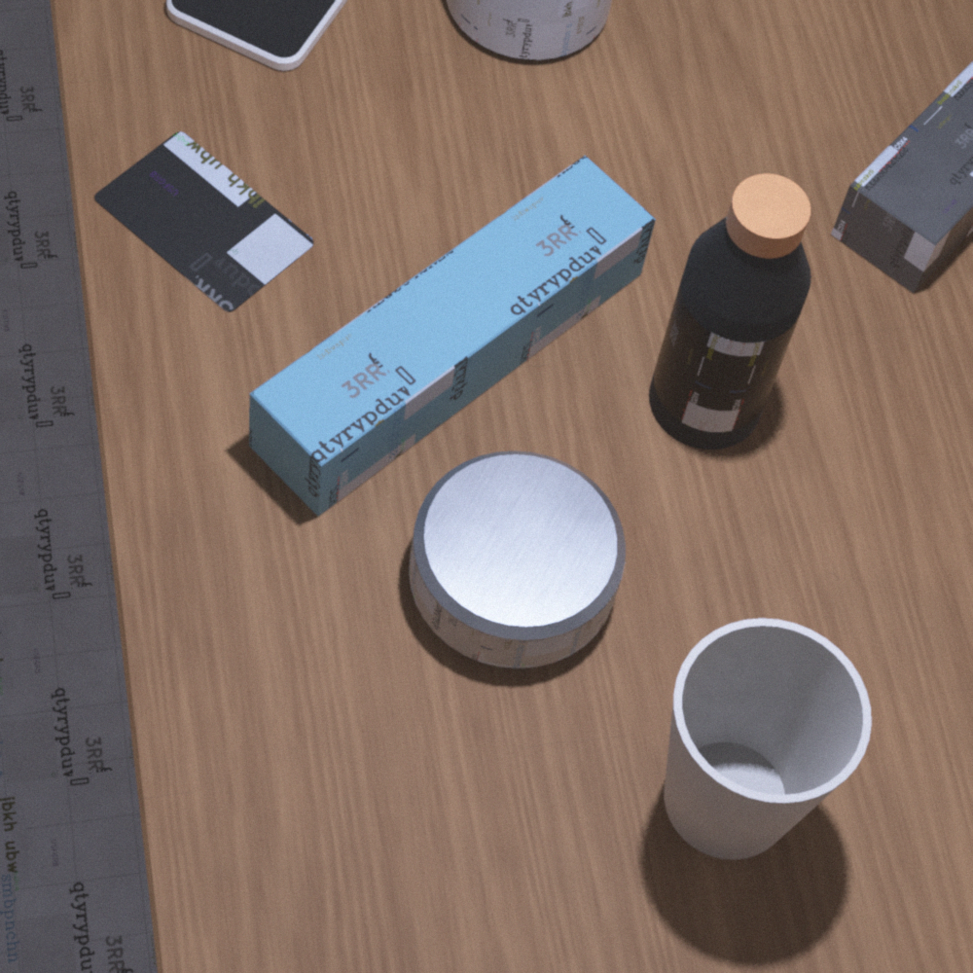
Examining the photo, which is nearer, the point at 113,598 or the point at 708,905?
the point at 708,905

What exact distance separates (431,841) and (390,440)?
0.168 metres

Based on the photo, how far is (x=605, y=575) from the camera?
0.900 meters

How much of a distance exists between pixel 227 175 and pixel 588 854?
1.147ft

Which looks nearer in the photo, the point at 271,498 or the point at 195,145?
the point at 271,498

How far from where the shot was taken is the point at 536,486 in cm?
91.7

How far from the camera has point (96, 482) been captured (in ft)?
5.928

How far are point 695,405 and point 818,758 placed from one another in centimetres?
16.5

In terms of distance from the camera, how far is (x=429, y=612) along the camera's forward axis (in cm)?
90.7

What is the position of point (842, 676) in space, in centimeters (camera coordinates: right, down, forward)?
(13.0, 7.0, 83.5)

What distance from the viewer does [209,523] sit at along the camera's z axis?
0.935 meters

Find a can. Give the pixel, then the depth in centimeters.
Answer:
(516, 559), 90.0 centimeters

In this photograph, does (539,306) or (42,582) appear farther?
(42,582)

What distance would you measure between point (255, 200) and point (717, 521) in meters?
0.251

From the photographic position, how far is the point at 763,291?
879 mm

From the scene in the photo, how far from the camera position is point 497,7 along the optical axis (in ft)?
3.399

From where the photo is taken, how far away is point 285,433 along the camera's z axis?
0.912 metres

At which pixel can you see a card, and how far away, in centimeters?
(204, 221), 100.6 centimeters

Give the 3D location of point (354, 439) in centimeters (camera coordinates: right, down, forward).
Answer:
(-5.3, -1.9, 91.0)
